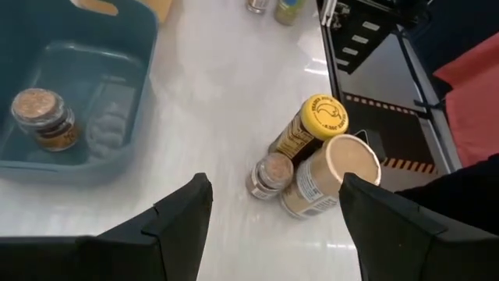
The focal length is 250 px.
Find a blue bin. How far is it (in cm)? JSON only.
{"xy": [76, 51], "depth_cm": 30.7}
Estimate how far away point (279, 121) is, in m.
0.369
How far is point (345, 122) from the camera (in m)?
0.250
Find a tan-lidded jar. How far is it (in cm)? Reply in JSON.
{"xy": [345, 155], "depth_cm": 22.8}
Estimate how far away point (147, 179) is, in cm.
27.3
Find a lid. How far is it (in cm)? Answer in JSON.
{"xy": [324, 116], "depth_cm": 24.6}
